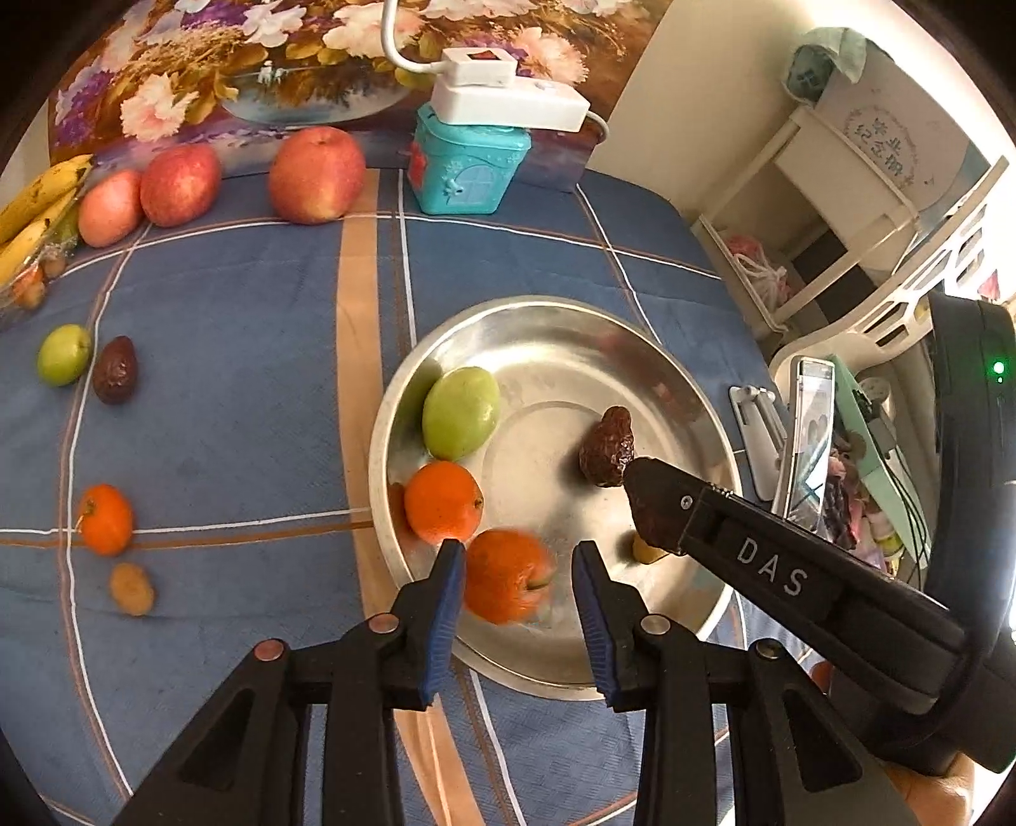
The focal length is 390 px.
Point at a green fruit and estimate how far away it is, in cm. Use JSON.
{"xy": [463, 399], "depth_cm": 18.4}
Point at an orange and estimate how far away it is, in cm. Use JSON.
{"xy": [442, 500], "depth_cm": 16.4}
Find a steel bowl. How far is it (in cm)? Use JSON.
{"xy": [562, 359], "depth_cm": 24.9}
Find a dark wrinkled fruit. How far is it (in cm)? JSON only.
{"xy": [608, 445], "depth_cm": 21.1}
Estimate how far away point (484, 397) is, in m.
0.19
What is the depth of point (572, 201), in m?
0.34
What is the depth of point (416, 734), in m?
0.14
